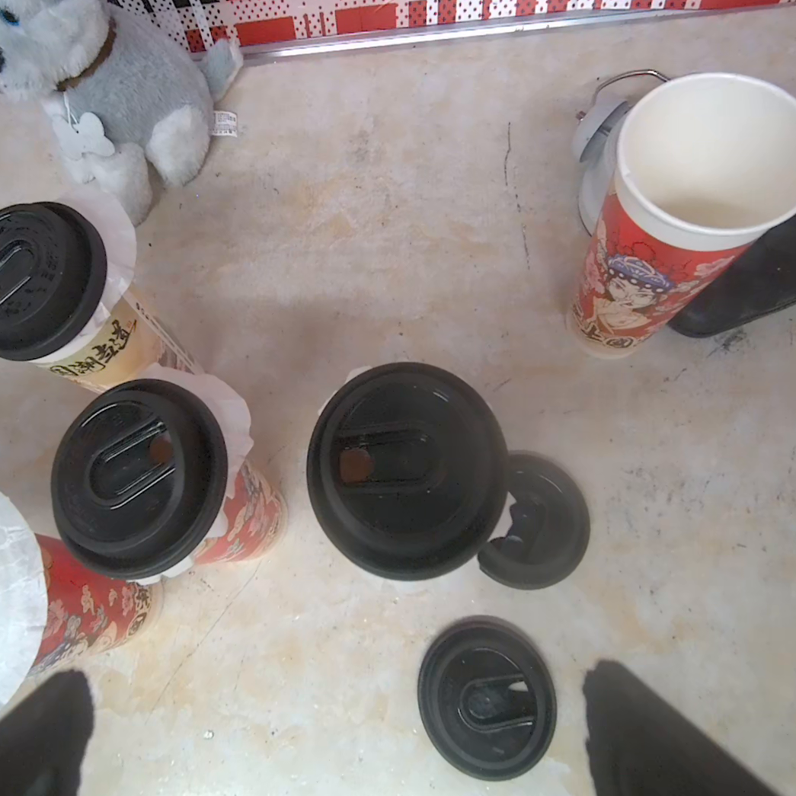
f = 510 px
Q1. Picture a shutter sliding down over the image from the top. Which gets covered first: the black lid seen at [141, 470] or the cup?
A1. The cup

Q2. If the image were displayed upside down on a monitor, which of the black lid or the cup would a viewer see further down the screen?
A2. The cup

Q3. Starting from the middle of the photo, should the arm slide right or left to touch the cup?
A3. Left

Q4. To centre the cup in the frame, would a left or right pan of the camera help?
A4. Left

